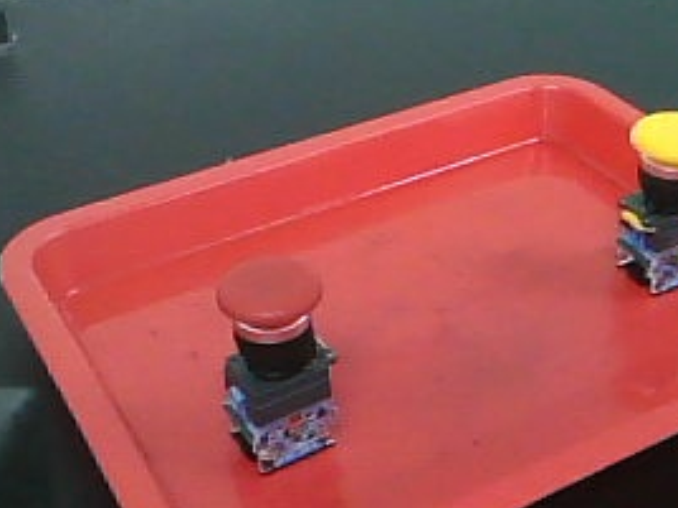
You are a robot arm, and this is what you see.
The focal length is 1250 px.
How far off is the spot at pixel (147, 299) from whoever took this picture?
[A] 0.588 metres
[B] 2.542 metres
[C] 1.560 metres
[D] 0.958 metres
A
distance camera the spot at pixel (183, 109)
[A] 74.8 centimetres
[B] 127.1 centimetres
A
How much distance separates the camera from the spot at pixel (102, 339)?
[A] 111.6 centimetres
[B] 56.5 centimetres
B
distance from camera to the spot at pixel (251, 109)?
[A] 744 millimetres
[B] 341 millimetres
A
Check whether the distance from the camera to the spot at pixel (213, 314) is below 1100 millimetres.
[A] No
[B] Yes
B
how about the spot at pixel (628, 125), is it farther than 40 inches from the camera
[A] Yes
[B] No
B
